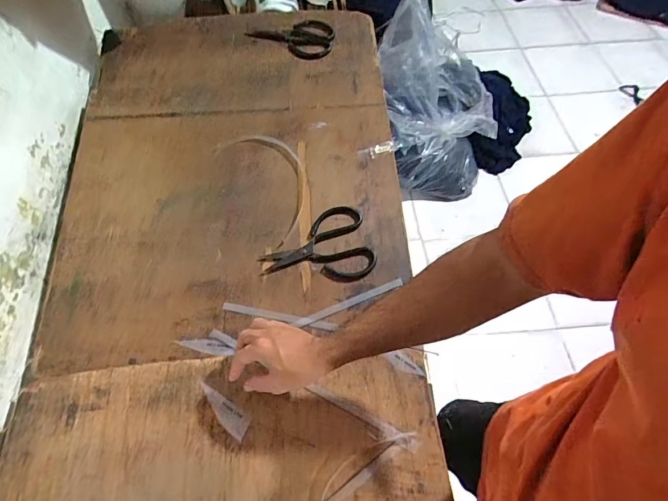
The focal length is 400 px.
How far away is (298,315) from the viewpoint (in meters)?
0.653

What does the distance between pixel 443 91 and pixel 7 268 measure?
5.418 ft

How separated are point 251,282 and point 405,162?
3.599 ft

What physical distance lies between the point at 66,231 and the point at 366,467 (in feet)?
2.092

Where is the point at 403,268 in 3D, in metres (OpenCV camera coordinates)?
(0.115, 0.030, 0.681)

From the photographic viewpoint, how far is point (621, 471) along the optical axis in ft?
0.860

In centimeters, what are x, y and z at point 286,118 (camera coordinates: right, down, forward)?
(-9.6, -26.1, 79.7)

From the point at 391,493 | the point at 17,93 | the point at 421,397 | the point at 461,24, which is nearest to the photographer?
the point at 391,493

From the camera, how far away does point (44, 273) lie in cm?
68.8

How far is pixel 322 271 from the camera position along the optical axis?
675mm

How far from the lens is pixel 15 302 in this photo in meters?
0.621

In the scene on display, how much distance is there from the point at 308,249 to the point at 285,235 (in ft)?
0.166

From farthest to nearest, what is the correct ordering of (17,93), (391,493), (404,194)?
(404,194) > (17,93) > (391,493)

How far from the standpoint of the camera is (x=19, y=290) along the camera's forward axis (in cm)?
63.1

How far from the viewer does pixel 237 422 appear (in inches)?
22.56

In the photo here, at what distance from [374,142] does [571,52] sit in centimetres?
211.5

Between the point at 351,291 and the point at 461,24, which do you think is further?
the point at 461,24

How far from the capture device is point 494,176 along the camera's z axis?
5.963 feet

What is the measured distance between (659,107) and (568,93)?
220.6 centimetres

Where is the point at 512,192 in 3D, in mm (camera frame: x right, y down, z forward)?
(800, -262, 1845)

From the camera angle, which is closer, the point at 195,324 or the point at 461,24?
the point at 195,324

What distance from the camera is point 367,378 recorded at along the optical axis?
0.604 metres

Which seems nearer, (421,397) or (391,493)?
(391,493)
